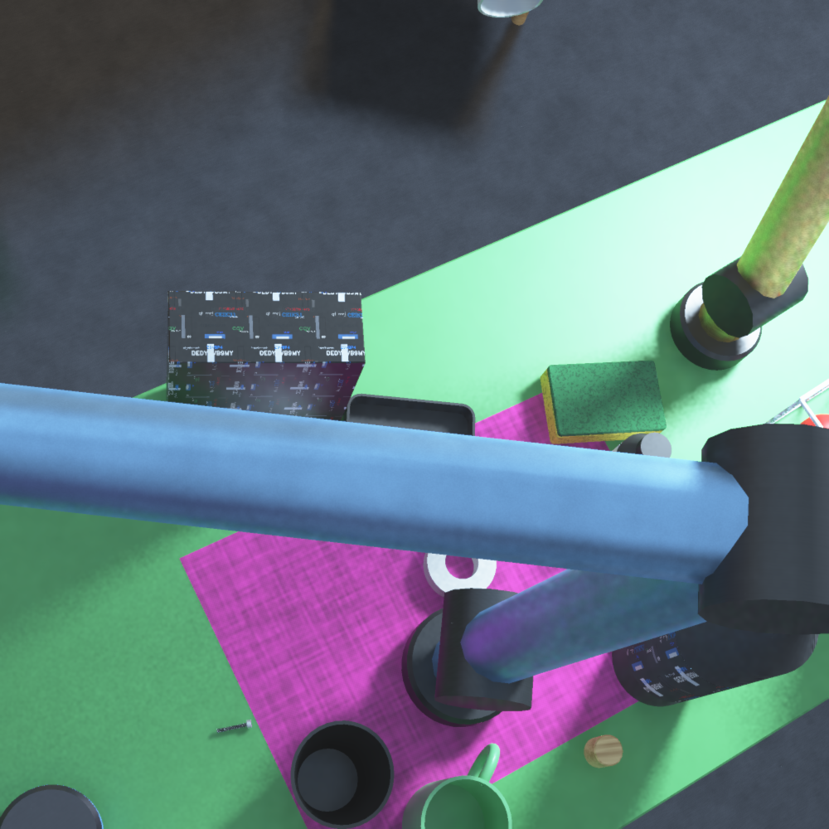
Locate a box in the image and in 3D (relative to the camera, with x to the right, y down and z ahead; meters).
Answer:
[265, 351], at (-0.116, -0.049, 0.977)

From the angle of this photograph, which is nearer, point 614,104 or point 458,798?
point 458,798

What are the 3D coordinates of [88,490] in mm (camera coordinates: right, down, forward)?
(-160, 37, 616)

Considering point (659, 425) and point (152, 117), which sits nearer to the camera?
point (659, 425)

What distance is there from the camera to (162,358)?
2.13 m

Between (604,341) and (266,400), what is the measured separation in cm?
39.9

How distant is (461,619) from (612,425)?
29.7 cm

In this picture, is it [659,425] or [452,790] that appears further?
[659,425]

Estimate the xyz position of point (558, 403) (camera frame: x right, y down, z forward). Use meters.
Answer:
(0.140, -0.011, 1.222)

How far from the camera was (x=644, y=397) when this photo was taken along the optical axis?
124.2 centimetres

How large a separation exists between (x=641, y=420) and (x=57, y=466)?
73.7cm

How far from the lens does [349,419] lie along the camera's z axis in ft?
3.96

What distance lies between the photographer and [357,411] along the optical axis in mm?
1210

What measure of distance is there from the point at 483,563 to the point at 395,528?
56.6 centimetres

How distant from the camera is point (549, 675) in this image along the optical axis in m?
1.17

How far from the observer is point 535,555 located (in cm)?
61.7

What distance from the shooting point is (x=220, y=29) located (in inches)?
92.76

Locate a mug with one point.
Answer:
(461, 800)

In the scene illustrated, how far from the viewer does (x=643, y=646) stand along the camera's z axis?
110.5cm
